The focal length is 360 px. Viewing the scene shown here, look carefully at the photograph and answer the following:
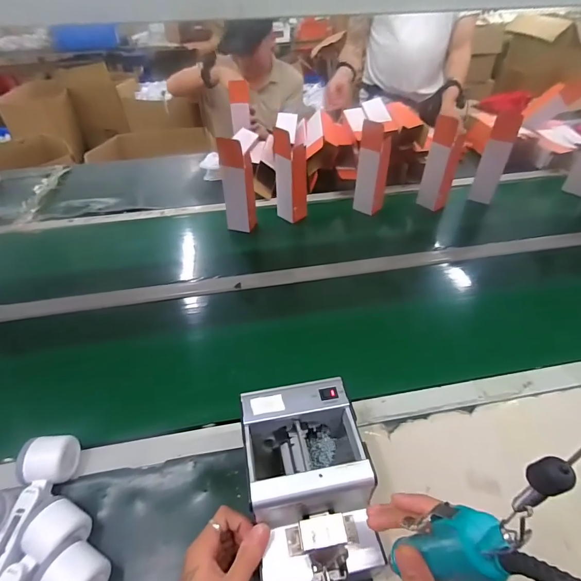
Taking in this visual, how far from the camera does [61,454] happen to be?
0.465 metres

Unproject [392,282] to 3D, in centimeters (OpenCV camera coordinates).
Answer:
(24.9, -2.0, 88.4)

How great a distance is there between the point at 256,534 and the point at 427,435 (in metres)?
0.285

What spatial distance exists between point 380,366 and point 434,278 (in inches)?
9.85

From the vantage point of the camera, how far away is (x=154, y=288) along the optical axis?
118.9cm

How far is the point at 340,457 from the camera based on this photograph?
0.446 meters

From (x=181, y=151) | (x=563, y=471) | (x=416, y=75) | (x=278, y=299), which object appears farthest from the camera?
(x=181, y=151)

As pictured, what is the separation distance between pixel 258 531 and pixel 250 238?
74.7 cm

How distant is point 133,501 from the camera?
1.525 ft

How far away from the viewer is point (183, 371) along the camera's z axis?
1.330 metres

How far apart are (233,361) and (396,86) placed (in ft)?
3.955

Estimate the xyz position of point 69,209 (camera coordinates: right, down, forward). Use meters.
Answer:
(-0.614, -0.224, 1.004)

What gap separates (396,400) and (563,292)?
802mm

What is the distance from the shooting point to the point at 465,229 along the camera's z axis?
3.482 feet

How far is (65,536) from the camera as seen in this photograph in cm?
40.6

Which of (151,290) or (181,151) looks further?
(181,151)

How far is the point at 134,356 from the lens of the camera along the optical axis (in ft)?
3.960

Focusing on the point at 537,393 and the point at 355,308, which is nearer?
the point at 537,393

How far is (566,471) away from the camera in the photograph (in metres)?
0.145

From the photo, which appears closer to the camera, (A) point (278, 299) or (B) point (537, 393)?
(B) point (537, 393)

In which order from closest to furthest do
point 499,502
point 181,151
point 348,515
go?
point 348,515 < point 499,502 < point 181,151

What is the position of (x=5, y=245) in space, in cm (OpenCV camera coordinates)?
(-75.8, -12.0, 96.2)

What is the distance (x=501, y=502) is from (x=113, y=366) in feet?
3.554
